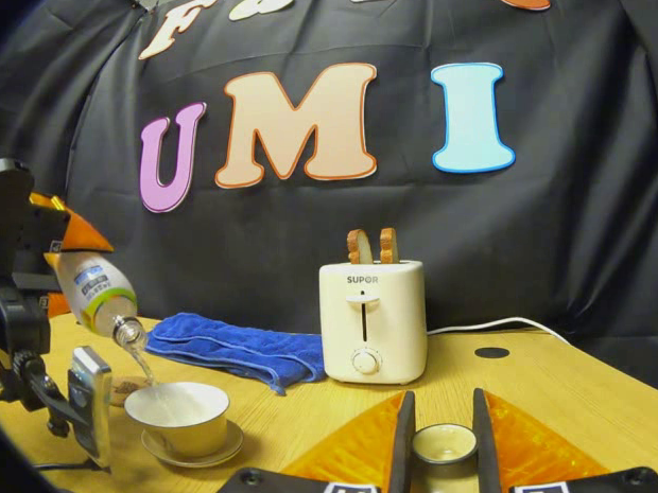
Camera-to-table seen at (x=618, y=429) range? 17.8 centimetres
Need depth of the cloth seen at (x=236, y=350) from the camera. 49.5 centimetres
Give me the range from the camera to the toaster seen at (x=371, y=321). 41.0 centimetres
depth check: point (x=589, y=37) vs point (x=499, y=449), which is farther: Point (x=589, y=37)
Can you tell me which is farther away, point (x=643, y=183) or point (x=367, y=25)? Point (x=367, y=25)
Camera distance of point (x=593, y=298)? 51.0 centimetres
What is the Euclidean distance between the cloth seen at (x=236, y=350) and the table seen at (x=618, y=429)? 50.1 centimetres
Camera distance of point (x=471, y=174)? 65.0 centimetres
